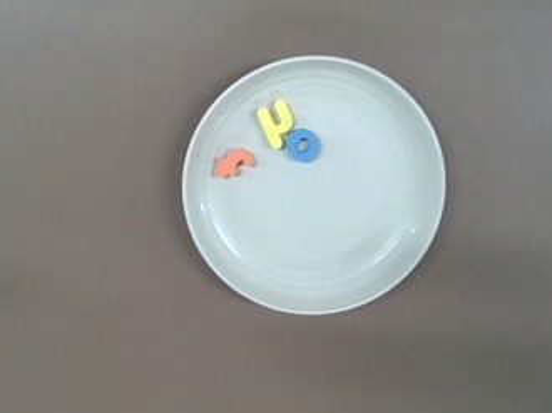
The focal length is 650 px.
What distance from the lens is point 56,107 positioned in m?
0.502

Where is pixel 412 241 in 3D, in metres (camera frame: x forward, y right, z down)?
(0.509, 0.105, 0.027)

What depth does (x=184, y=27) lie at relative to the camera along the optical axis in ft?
1.616

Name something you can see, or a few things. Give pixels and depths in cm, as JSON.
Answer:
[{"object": "beige plate", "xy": [362, 261], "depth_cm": 51.9}]

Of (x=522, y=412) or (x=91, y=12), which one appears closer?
(x=91, y=12)

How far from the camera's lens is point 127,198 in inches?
20.32

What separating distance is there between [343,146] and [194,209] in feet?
0.410

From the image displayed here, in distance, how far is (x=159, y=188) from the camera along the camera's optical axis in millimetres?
515

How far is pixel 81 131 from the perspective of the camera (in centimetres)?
50.6

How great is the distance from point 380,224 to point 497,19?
0.580ft

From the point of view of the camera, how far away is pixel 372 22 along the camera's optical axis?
1.622 ft

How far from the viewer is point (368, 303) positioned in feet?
1.746

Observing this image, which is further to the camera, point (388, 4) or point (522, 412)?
point (522, 412)

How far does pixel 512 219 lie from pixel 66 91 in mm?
366

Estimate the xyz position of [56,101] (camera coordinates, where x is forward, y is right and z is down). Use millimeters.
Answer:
(501, -174, -83)

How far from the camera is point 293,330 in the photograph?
1.759 ft

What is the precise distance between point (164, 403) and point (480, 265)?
28.6 cm
